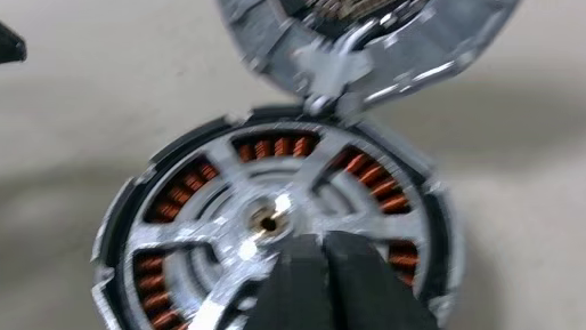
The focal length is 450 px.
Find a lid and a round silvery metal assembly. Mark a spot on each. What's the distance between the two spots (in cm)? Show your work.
Lid: at (355, 16), depth ≈ 12.3 cm
Round silvery metal assembly: at (195, 233), depth ≈ 11.5 cm
Offset in the image plane ≈ 7.3 cm
Depth offset = 12.3 - 11.5 = 0.8 cm
Total distance = sqrt(offset in the image plane^2 + depth offset^2) = sqrt(7.3^2 + 0.8^2) = 7.3 cm
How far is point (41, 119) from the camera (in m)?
0.21
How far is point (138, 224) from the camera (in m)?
0.12
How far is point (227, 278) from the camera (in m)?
0.11
